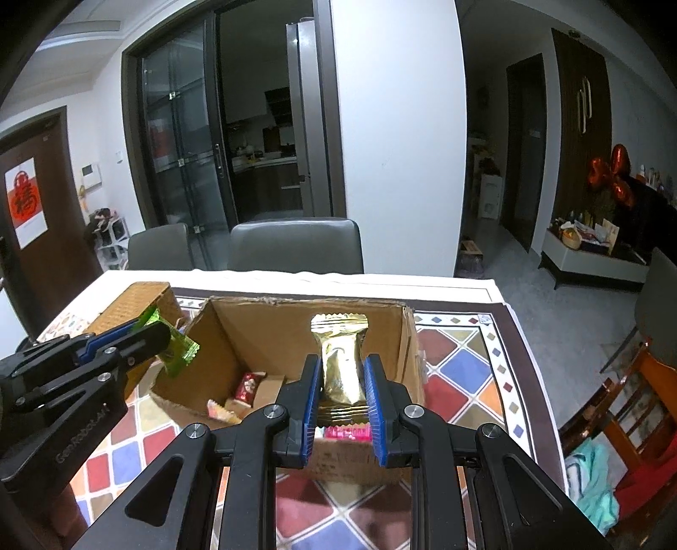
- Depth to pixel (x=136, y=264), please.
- 0.805 m
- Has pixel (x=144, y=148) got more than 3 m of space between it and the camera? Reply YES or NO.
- NO
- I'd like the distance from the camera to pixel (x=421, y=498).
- 0.044 m
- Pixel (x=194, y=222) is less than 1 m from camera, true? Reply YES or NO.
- NO
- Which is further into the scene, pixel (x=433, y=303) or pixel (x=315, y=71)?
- pixel (x=315, y=71)
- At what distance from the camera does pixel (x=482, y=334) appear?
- 0.411 m
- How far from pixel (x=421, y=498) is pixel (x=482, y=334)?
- 0.433 m
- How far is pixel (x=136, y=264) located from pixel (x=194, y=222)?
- 0.916 m
